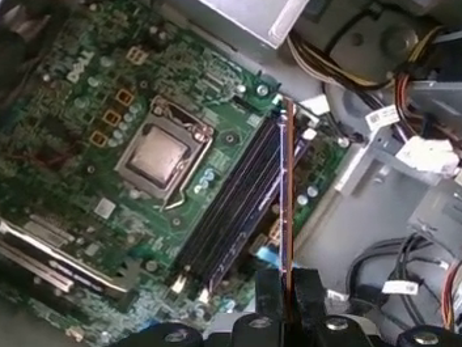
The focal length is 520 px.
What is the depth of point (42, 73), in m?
0.379
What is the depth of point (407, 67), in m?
0.332
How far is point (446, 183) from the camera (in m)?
0.263
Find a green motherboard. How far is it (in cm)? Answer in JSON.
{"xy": [121, 140], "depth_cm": 38.4}
